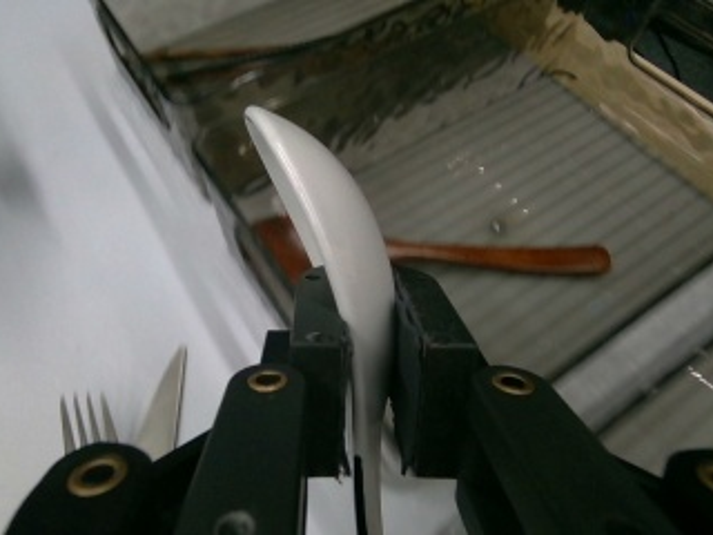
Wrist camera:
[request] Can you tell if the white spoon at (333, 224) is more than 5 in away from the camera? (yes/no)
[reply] No
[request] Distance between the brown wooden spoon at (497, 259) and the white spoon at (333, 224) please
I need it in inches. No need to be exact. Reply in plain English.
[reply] Straight-line distance, the brown wooden spoon at (497, 259) to the white spoon at (333, 224): 7 in.
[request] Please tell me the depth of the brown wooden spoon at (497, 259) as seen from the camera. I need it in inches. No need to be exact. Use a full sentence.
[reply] The brown wooden spoon at (497, 259) sits 10 in from the camera.
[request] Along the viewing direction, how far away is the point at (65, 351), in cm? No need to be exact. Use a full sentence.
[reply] The point at (65, 351) appears at a camera distance of 22 cm.
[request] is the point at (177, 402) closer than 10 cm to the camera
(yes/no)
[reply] No
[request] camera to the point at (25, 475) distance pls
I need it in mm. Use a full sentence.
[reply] The depth of the point at (25, 475) is 195 mm.
